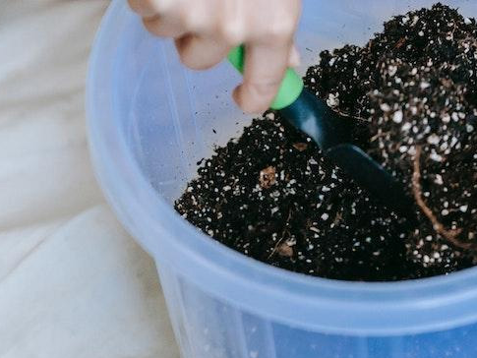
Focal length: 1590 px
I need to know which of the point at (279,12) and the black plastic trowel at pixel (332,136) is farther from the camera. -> The black plastic trowel at pixel (332,136)
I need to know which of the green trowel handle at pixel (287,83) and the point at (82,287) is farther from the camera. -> The point at (82,287)
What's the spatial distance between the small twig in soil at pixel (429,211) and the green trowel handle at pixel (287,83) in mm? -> 103 mm
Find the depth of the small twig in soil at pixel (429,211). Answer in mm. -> 861 mm
